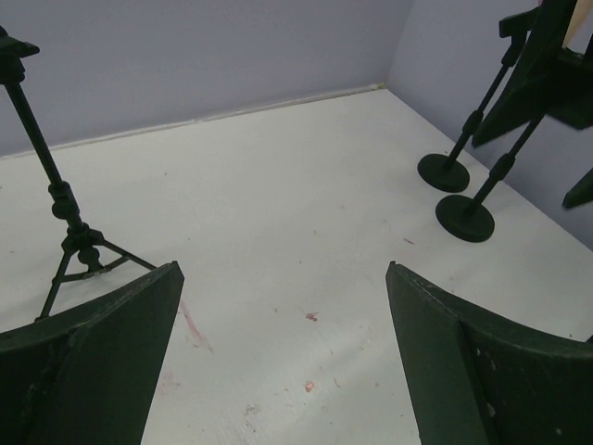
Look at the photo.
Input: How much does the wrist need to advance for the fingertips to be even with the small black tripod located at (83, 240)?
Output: 16.8 centimetres
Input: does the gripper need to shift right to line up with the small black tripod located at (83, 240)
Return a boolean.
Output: False
